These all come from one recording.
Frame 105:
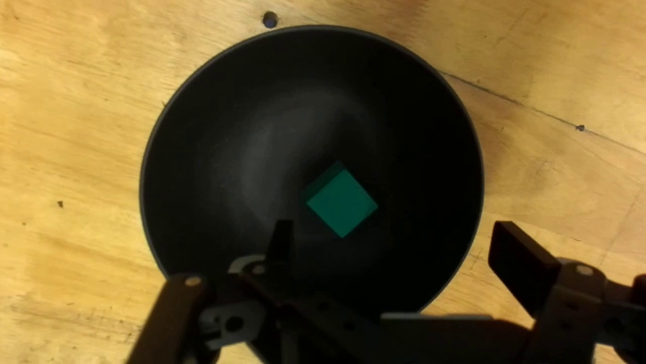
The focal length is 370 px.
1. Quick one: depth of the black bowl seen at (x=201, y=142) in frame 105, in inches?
It's 8.1 inches away.
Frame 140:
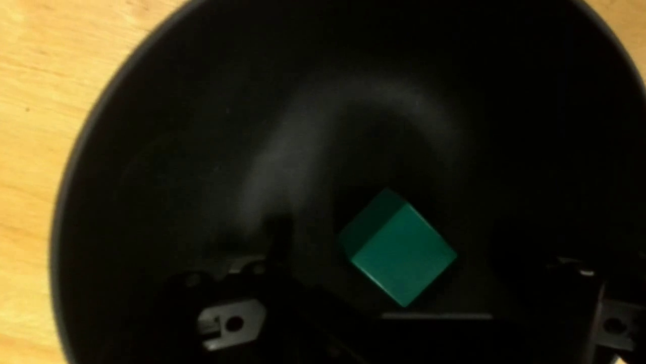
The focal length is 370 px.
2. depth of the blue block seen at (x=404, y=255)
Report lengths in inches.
Roughly 5.5 inches.
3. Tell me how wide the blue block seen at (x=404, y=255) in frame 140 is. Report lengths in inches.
Just about 1.5 inches.
